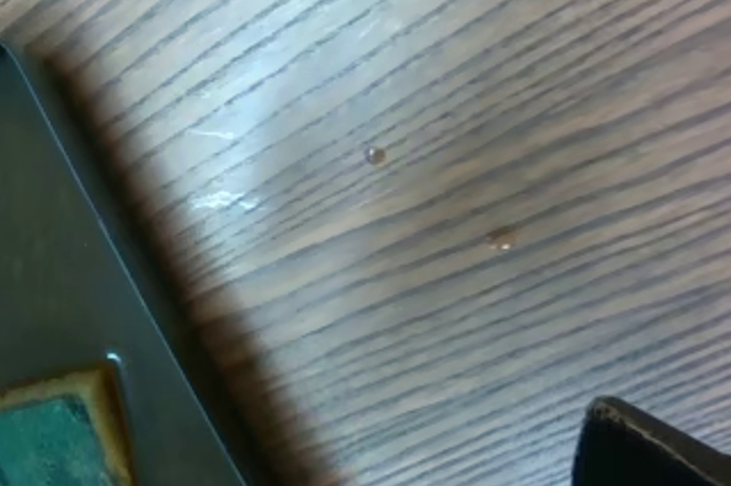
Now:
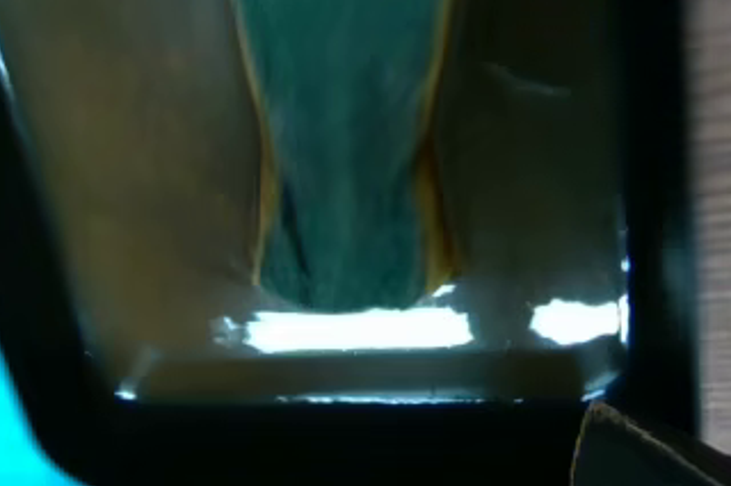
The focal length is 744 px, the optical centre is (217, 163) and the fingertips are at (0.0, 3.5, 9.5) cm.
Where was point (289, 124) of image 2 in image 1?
out of view
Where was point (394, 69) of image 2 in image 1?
[78, 462]
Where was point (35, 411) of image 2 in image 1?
out of view
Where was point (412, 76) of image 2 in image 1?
[94, 462]
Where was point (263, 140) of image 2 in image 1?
out of view
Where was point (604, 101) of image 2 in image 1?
[218, 447]
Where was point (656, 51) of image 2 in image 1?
[228, 409]
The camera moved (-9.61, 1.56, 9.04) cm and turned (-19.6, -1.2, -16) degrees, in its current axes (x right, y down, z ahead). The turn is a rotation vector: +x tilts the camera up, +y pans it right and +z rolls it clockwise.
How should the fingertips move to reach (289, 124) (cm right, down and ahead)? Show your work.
Match in image 1: out of view, so can't triangulate
Depth by eye ≈ 19.1 cm
Right of the camera = (x - centre x) · depth / focal length = (289 - 217) · 19.1 / 744 = 1.8 cm
Down from the camera = (y - centre y) · depth / focal length = (124 - 163) · 19.1 / 744 = -1.0 cm
Offset = (right, down, depth) - fingertips = (1.8, -1.0, 19.1) - (0.0, 3.5, 9.5) = (1.8, -4.5, 9.6) cm
Between the fingers? no
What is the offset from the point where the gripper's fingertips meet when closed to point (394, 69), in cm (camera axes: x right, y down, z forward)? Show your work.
Match in image 1: (78, 462)
Lens distortion: small
Corrected for the turn = (78, 462) rotated by (19.6, 1.2, 16) degrees = (65, 152)
Shift in x = 65 - 394 = -329 px
Pixels from centre = 65 - 217 = -152 px
Depth = (focal length · move right - pixels from centre · move ahead) / shift = (744 · (-9.61) - (-152) · 9.04) / (-329) = (-7149.84 - (-1374.08)) / (-329) = -5775.76 / (-329) = 17.6 cm
Right of the camera = (x - centre x) · depth / focal length = (394 - 217) · 17.6 / 744 = 4.2 cm
Down from the camera = (y - centre y) · depth / focal length = (69 - 163) · 17.6 / 744 = -2.2 cm
Offset = (right, down, depth) - fingertips = (4.2, -2.2, 17.6) - (0.0, 3.5, 9.5) = (4.2, -5.7, 8.1) cm
Between the fingers? no
